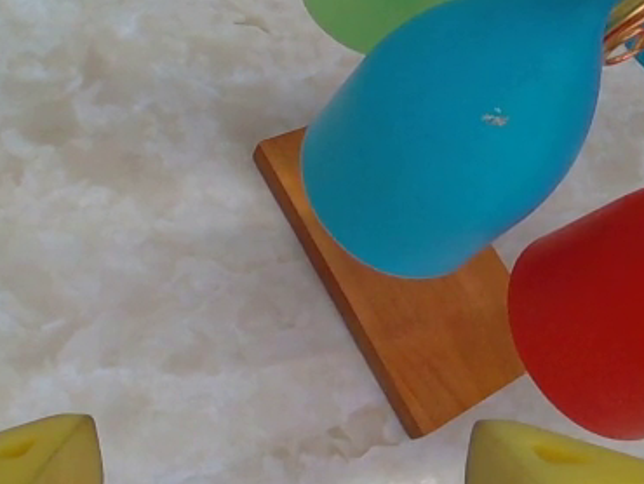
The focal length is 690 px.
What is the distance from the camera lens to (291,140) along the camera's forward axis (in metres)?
0.463

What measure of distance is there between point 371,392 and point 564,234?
0.697 feet

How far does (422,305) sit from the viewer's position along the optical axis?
0.445m

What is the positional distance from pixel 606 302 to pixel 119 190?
12.04 inches

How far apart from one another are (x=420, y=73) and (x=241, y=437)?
26.3 cm

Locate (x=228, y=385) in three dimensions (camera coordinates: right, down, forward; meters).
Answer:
(-0.055, 0.084, 0.405)

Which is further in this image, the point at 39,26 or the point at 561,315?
the point at 39,26

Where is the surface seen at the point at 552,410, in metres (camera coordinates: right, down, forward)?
(0.152, 0.111, 0.470)

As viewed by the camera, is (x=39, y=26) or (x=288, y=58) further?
(x=288, y=58)

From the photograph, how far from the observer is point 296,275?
0.448 metres

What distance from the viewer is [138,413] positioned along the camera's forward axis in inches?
15.03

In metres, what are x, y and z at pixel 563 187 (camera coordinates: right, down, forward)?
(0.192, -0.044, 0.557)

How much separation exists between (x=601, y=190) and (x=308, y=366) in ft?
0.983

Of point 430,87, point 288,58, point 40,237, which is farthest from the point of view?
point 288,58

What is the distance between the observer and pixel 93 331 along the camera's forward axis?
39.1 cm

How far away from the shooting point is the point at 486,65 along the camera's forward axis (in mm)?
191

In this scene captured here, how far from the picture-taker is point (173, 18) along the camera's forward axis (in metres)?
0.499

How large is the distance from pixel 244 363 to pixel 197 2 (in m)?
0.279

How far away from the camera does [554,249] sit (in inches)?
9.88

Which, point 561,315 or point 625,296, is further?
point 561,315

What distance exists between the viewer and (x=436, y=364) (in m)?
0.432

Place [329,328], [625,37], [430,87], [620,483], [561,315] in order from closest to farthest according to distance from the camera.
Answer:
[620,483] < [430,87] < [561,315] < [625,37] < [329,328]

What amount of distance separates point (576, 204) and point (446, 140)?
38.9 centimetres
